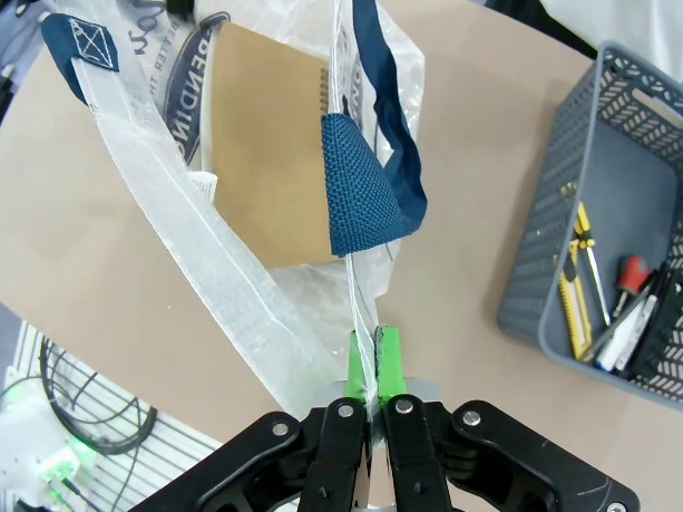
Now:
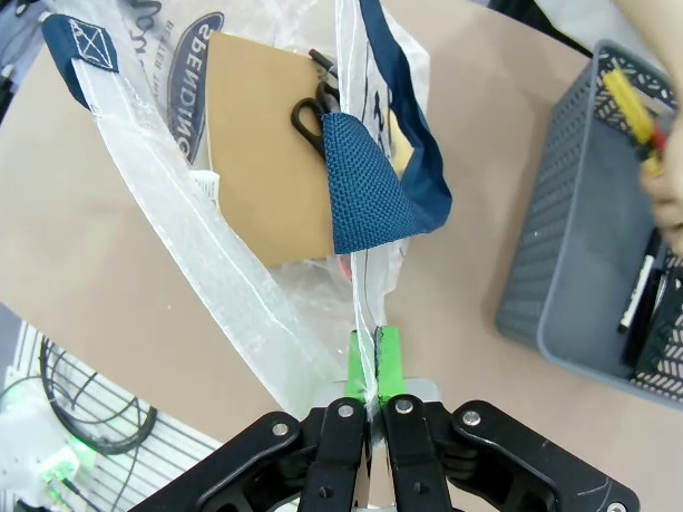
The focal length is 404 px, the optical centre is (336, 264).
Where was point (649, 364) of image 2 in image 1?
[648, 365]
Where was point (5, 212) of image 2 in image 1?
[4, 212]
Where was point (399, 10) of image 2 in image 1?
[398, 9]
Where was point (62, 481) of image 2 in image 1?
[62, 481]
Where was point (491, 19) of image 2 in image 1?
[488, 18]
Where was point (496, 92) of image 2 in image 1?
[496, 91]
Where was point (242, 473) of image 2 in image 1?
on the gripper
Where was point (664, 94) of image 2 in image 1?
[667, 95]
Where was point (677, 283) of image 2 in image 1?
[678, 287]
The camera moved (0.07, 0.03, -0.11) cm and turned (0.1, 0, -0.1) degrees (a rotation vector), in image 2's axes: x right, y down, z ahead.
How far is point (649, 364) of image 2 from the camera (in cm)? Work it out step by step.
In image 1: (648, 365)
Lens distortion: too large to triangulate
Depth by eye: about 34.4 cm
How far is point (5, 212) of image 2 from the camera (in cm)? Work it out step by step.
In image 1: (4, 212)
Lens distortion: too large to triangulate
Depth by eye: about 43.6 cm
